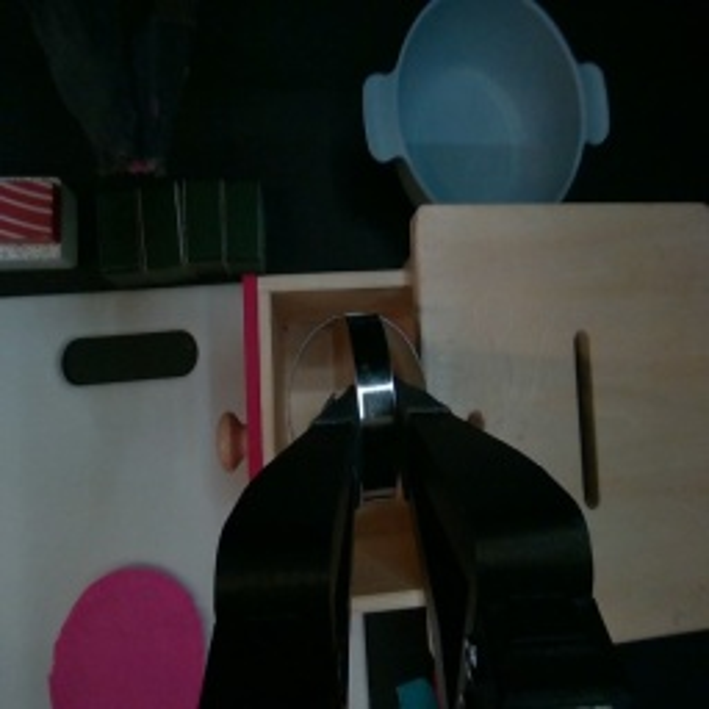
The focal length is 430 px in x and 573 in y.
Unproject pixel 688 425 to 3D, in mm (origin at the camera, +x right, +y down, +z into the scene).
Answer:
(159, 25, 204)

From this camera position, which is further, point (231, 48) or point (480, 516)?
point (231, 48)

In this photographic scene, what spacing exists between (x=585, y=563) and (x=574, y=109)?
10.89 inches

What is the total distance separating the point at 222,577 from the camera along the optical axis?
0.230ft

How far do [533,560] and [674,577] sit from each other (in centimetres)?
18.1

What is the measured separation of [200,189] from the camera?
26.2 cm

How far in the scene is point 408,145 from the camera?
1.009 feet

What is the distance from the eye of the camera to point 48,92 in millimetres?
279

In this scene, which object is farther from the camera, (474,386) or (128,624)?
(128,624)

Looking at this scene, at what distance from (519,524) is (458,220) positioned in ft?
0.460

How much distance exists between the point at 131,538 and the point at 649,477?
29.0cm

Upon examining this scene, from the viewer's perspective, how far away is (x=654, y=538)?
0.198 m

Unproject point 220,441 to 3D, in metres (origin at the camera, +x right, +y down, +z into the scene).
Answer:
(-0.070, 0.034, 0.227)

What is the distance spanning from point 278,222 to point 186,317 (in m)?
0.077

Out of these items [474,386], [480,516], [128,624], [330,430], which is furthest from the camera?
[128,624]

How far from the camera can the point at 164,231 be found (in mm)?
258

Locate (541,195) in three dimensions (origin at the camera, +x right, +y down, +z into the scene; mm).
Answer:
(125, -79, 287)

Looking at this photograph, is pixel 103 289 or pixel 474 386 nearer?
pixel 474 386

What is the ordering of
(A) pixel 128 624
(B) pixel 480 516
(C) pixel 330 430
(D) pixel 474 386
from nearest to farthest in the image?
(B) pixel 480 516 → (C) pixel 330 430 → (D) pixel 474 386 → (A) pixel 128 624

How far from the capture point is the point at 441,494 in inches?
3.46

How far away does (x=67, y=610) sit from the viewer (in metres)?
0.264

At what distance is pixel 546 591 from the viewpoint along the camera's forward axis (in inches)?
2.78

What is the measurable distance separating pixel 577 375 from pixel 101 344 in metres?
0.277
